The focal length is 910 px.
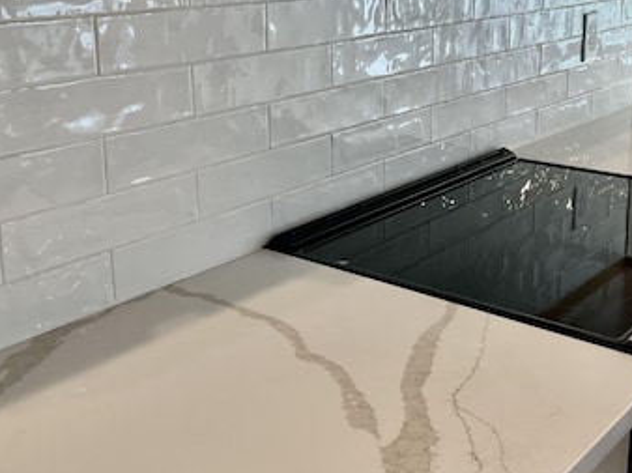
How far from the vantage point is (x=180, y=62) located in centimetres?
122

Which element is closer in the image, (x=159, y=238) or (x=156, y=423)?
(x=156, y=423)

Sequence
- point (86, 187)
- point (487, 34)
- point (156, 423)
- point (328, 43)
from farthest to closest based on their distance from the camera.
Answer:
point (487, 34), point (328, 43), point (86, 187), point (156, 423)

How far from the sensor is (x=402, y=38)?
159 cm

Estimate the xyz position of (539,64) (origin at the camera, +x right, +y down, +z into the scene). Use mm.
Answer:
(503, -387, 2016)

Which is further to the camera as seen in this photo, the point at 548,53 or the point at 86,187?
the point at 548,53

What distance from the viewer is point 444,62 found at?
1.71m

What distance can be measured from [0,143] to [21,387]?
27 cm

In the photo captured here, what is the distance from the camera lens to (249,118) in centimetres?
133

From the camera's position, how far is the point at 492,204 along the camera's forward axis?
1.64 meters

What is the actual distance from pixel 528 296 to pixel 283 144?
43 cm

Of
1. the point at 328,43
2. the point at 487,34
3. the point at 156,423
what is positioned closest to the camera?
the point at 156,423

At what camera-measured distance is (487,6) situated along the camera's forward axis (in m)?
1.79

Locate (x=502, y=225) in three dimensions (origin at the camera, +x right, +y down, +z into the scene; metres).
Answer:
(0.31, -0.02, 1.53)

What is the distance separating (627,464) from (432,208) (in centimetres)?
63

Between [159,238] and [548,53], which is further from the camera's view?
[548,53]

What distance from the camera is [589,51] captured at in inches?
86.7

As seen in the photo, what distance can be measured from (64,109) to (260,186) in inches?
14.2

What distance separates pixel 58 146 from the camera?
111 cm

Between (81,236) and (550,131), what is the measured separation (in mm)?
1296

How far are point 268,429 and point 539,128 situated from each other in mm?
1337

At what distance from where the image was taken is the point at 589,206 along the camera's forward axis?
1.64 m

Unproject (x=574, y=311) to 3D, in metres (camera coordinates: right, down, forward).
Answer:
(0.34, 0.10, 1.20)
